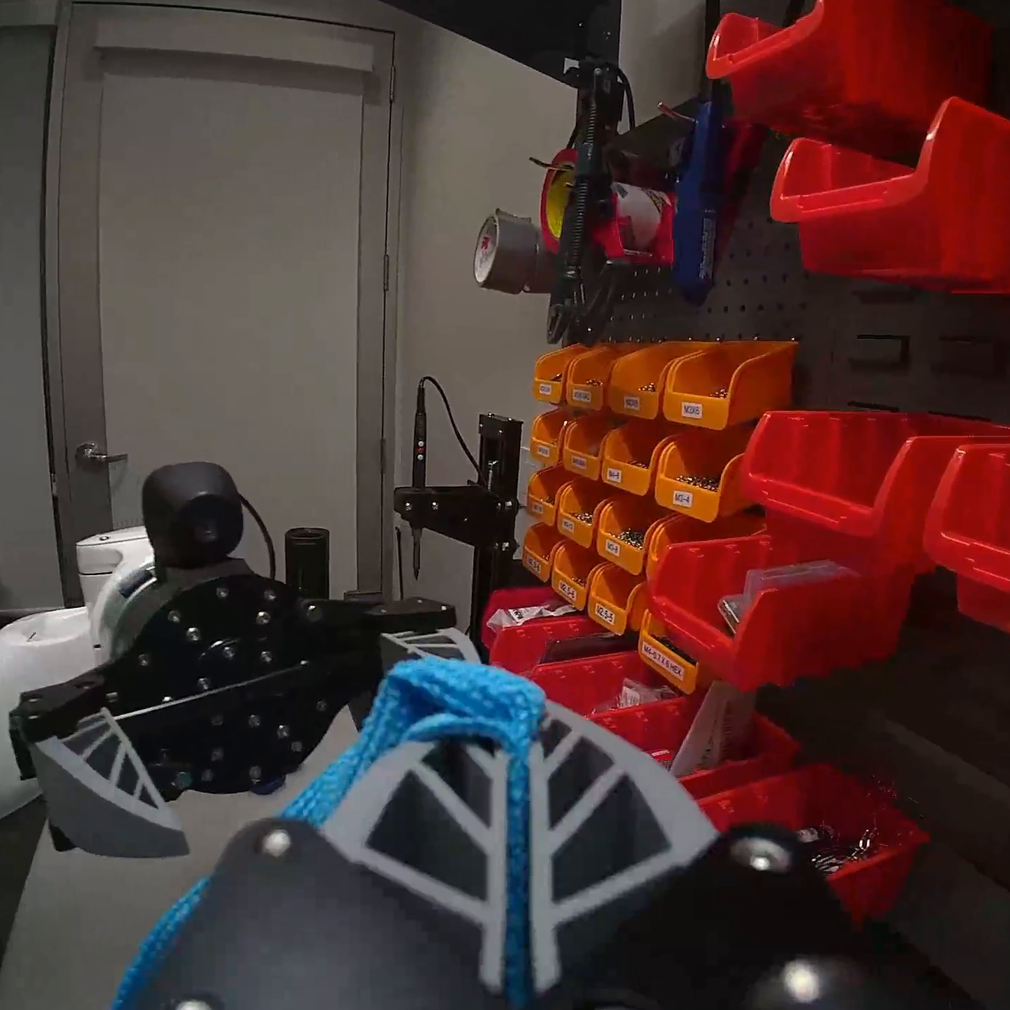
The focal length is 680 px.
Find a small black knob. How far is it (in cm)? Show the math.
Location: (189, 503)
Endpoints: (187, 463), (198, 568)
Size in the image = √((198 - 187)² + (568 - 463)²) = 106 px
Real size ≈ 3.9 cm
Depth = focal length × real size / size in the image = 680 × 3.9 / 106 = 25.0 cm
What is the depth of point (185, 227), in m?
2.077
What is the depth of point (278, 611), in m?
0.242
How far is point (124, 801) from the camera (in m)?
0.139
